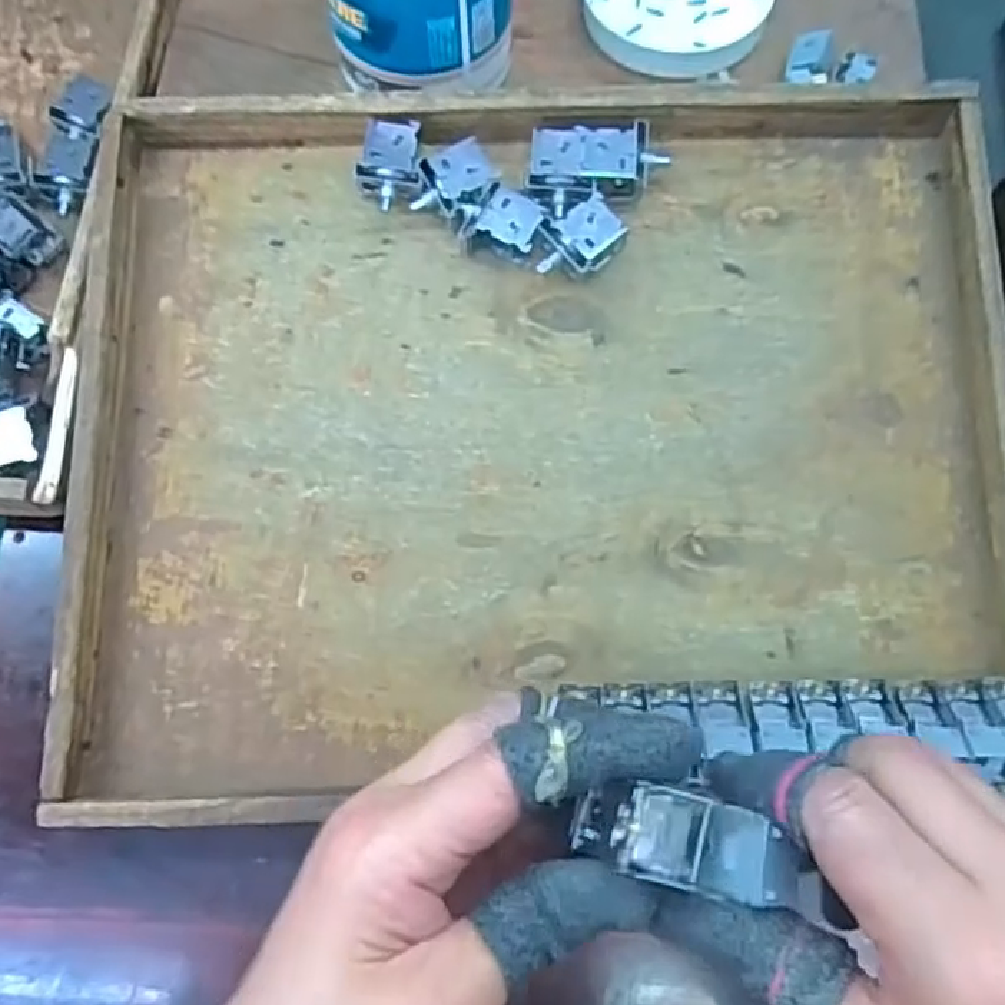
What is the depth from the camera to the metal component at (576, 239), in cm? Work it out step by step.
Edge pixels: (536, 270), (621, 219)
Actual size parallel to the image plane ≈ 5.7 cm
Apparent size = √((621 - 536)² + (270 - 219)²) = 99 px
Focal length ≈ 880 px
Depth = focal length × actual size / apparent size = 880 × 5.7 / 99 = 50.7 cm
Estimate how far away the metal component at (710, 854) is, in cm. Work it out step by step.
Edge pixels: (574, 811), (818, 877)
Actual size parallel to the image plane ≈ 6.7 cm
Apparent size = √((818 - 574)² + (877 - 811)²) = 253 px
Depth = focal length × actual size / apparent size = 880 × 6.7 / 253 = 23.3 cm
